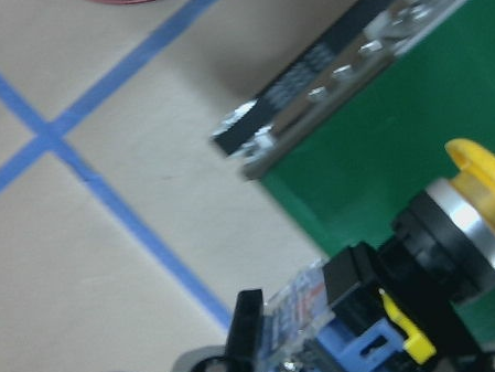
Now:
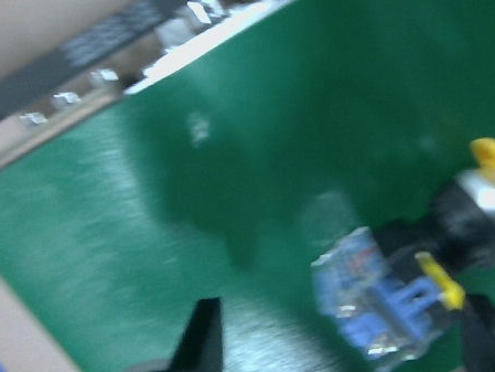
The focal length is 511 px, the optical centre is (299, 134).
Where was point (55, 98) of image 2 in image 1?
[335, 73]
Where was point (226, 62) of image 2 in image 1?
[476, 13]
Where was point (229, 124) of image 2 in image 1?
[483, 63]
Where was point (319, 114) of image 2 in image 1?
out of view
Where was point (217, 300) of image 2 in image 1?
on the gripper
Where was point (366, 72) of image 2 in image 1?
out of view
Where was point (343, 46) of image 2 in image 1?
out of view
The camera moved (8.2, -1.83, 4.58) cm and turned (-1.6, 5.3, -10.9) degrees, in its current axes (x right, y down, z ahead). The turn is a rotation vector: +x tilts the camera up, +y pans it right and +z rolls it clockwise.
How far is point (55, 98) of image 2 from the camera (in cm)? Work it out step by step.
In image 1: (335, 73)
Lens distortion: small
Without the rotation = (335, 73) rotated by (1.6, -5.3, 10.9) degrees = (300, 62)
Shift in x = 300 - 55 = 245 px
Pixels from centre = 300 - 299 = 1 px
Depth = (focal length * move right - pixels from centre * move ahead) / shift = (511 * 8.2 - 1 * 4.58) / 245 = (4190.2 - 4.58) / 245 = 4185.62 / 245 = 17.1 cm
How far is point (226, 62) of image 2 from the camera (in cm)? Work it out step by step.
In image 1: (476, 13)
Lens distortion: small
Without the rotation = (476, 13) rotated by (1.6, -5.3, 10.9) degrees = (446, 32)
Shift in x = 446 - 226 = 220 px
Pixels from centre = 446 - 299 = 147 px
Depth = (focal length * move right - pixels from centre * move ahead) / shift = (511 * 8.2 - 147 * 4.58) / 220 = (4190.2 - 673.26) / 220 = 3516.94 / 220 = 16.0 cm
